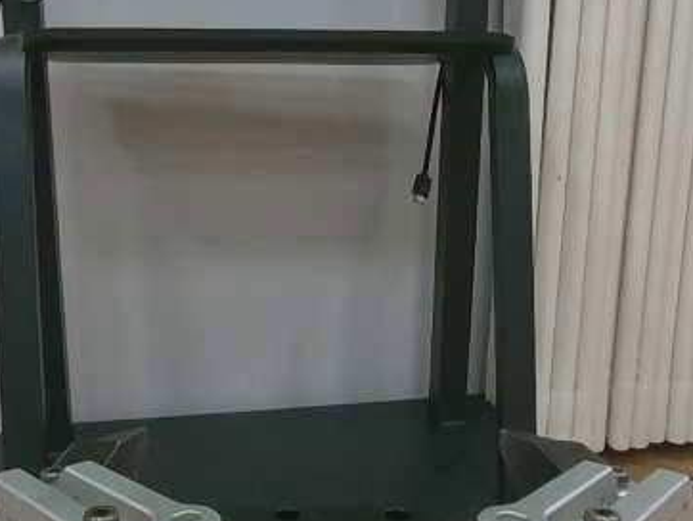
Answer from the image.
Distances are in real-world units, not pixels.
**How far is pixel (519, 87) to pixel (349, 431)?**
About 49.3 centimetres.

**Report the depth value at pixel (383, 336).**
About 112.5 centimetres.

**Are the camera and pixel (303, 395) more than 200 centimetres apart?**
No.

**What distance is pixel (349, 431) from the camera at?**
About 100.6 centimetres.

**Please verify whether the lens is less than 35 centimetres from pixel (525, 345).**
No.

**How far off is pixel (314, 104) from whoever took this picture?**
About 101.9 centimetres.

